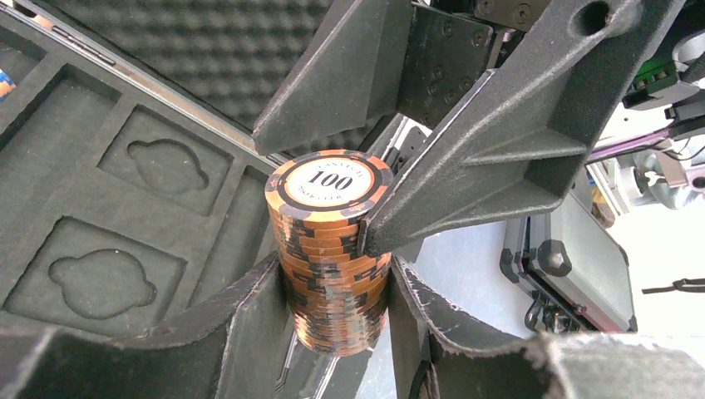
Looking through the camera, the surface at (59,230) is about 9.9 inches away.
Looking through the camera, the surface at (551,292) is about 27.3 inches away.
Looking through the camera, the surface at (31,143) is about 10.3 inches away.
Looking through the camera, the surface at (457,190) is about 4.3 inches away.
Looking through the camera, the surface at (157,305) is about 11.0 inches away.
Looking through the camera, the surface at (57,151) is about 10.6 inches away.
